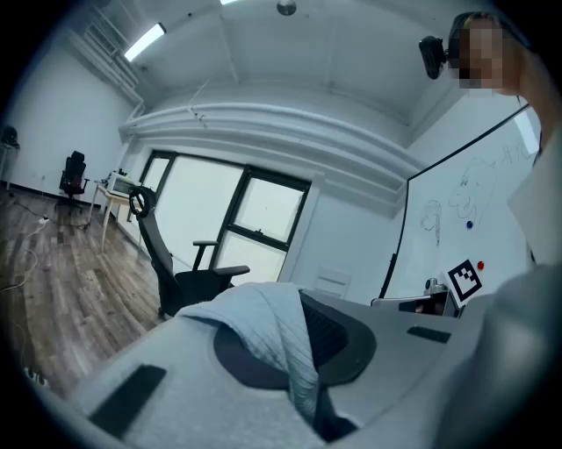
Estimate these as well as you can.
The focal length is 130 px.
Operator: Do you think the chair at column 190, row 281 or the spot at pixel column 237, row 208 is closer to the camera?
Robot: Pretty sure it's the chair at column 190, row 281.
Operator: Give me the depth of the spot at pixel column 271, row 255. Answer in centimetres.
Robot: Somewhere near 166.9 cm.
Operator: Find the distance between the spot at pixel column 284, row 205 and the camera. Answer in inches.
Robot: It's roughly 67.7 in from the lens.
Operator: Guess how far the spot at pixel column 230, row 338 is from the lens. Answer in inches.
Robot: Around 2.4 in.
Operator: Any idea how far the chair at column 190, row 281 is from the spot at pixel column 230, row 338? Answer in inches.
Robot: 46.2 in
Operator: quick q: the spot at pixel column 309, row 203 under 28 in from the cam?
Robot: no
